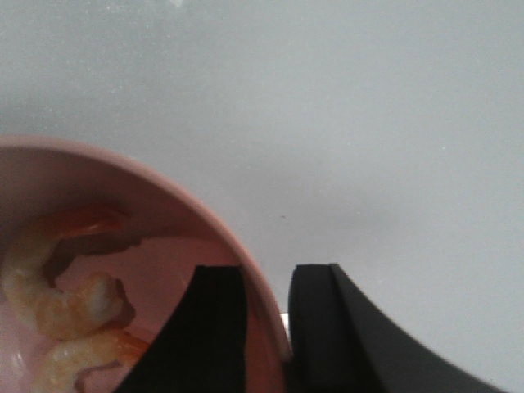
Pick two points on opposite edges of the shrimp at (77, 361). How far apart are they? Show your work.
True span ≈ 3.9 cm
Endpoints: (35, 379), (136, 338)
Span in pixels = √((136 − 35)² + (379 − 338)²) = 109 px
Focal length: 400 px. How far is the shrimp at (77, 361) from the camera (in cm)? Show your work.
Depth = focal length × true span / span in pixels = 400 × 3.9 / 109 = 14.3 cm
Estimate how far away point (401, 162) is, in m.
0.165
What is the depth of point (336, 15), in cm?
16.2
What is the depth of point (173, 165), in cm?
15.8
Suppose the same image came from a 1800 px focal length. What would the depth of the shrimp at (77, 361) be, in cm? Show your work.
Depth = focal length × true span / span in pixels = 1800 × 3.9 / 109 = 64.4 cm
